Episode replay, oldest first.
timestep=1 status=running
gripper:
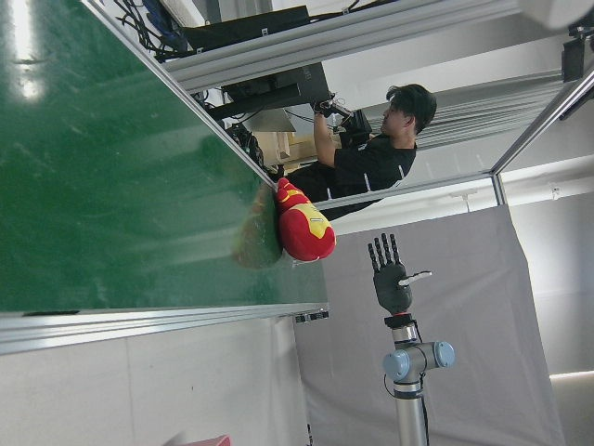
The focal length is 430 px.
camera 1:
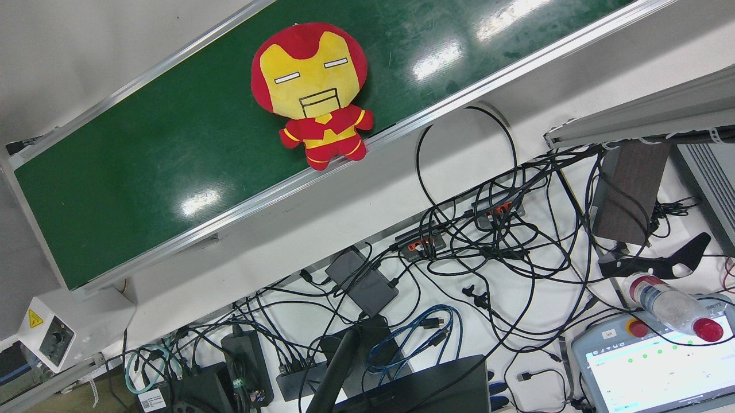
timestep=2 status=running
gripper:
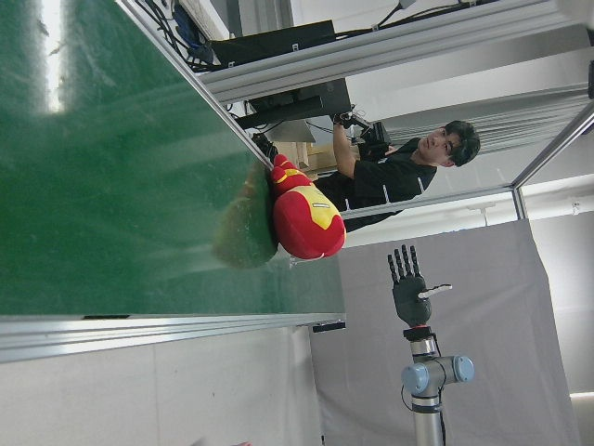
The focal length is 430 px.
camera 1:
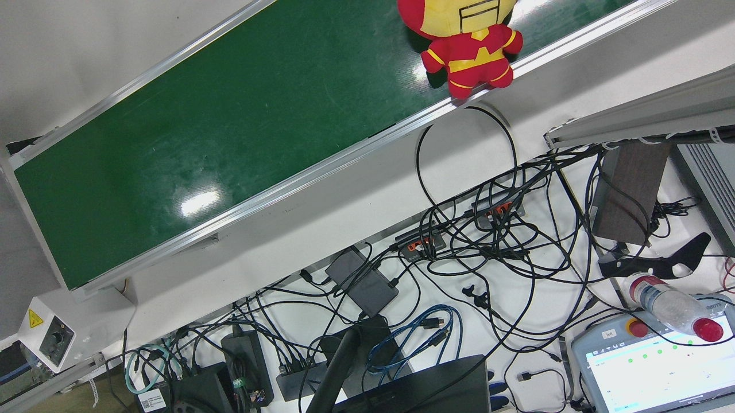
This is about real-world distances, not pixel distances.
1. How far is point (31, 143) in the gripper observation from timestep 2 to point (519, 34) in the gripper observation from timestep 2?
2.2ft.
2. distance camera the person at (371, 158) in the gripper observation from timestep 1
6.3ft.
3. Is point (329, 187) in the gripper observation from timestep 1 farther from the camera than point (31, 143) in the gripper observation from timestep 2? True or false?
True.
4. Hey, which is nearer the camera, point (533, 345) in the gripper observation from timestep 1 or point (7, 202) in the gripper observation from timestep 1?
Point (7, 202) in the gripper observation from timestep 1.
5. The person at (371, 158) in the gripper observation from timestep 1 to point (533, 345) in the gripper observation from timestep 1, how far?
3.2ft.
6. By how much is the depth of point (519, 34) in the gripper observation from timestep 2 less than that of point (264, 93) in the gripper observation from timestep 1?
2.2ft.
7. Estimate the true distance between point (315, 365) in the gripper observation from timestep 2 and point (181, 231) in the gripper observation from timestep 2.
5.0ft.
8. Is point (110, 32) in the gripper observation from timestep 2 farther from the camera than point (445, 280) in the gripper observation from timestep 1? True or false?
False.
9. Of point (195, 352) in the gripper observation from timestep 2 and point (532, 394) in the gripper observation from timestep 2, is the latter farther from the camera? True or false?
True.
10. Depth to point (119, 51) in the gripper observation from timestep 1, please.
1.3ft.
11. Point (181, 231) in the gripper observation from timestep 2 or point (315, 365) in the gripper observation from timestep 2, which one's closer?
Point (181, 231) in the gripper observation from timestep 2.
